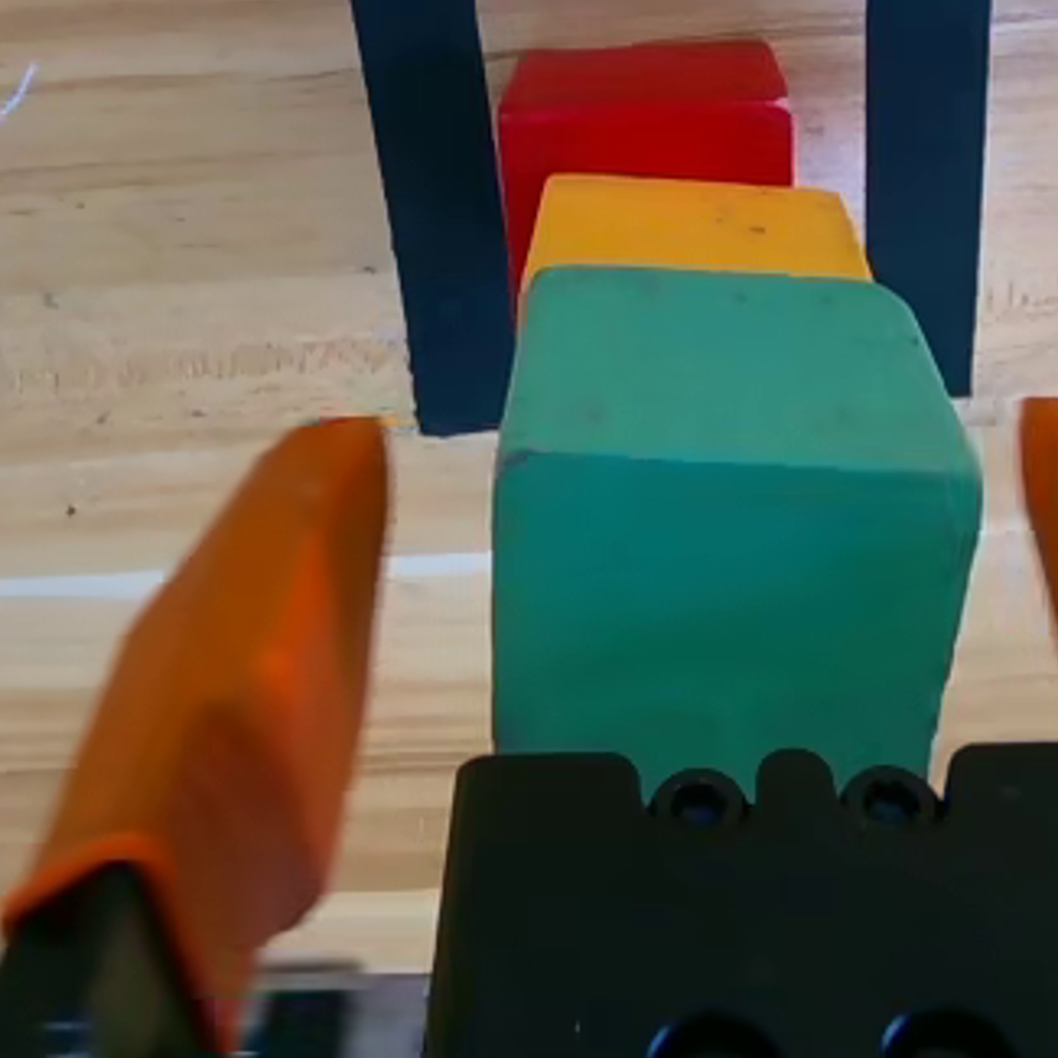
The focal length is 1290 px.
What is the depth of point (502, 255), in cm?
22.4
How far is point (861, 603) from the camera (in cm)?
11.0
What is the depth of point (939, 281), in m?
0.23
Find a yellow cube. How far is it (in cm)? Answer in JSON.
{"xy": [600, 219], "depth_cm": 16.2}
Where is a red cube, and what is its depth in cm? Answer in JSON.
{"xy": [649, 112], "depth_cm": 17.2}
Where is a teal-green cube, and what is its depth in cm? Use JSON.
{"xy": [737, 473], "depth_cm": 10.5}
